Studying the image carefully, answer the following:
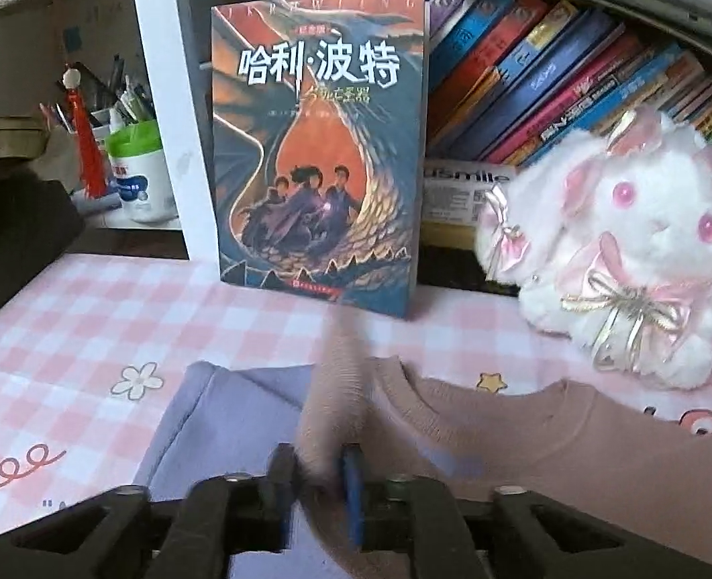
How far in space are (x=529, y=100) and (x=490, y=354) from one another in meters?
0.221

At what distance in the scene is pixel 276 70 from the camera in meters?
0.336

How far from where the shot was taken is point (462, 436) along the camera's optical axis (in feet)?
0.893

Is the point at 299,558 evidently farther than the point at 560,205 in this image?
No

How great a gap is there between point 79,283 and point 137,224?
0.399 ft

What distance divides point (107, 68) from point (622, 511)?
0.815 meters

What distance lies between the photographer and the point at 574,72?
365 millimetres

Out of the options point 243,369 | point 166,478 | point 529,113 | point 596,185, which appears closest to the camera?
point 166,478

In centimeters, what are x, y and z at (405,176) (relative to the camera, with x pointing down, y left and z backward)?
(-7.6, -3.4, -33.0)

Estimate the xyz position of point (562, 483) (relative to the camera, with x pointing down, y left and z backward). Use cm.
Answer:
(10.3, -11.5, -24.4)

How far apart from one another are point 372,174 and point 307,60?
0.094m

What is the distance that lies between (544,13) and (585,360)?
0.281 m

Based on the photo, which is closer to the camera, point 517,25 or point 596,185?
point 596,185

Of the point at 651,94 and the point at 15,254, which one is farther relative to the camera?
the point at 15,254

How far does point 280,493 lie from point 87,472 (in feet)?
0.772

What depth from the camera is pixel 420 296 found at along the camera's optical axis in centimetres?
39.9

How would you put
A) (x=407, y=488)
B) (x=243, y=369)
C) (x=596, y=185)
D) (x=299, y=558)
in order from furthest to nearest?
(x=243, y=369) > (x=596, y=185) > (x=299, y=558) > (x=407, y=488)

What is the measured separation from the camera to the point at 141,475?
0.241 metres

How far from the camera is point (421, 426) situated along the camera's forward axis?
0.279m

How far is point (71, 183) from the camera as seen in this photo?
1.748 feet

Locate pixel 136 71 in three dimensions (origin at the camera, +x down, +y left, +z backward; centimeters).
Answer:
(-30.0, 28.5, -58.2)

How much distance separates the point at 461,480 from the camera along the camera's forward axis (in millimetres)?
249

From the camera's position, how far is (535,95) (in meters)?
0.389
